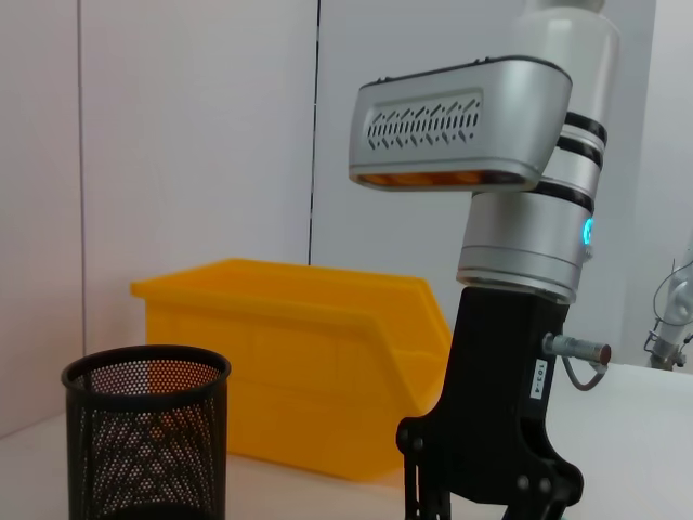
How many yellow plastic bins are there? Just one.
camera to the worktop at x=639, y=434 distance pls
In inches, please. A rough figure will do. roughly 21 inches
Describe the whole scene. A silver and black robot arm with a camera mounted on it reaches down over a white surface. A yellow plastic bin and a black mesh cup stand on the surface, with plain pale panels behind them. Part of some other equipment shows at the right edge.
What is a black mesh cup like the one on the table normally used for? It is normally used for holding pens, pencils and other small desk items.
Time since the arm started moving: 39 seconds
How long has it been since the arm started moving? It has been 39 seconds since the arm started moving.
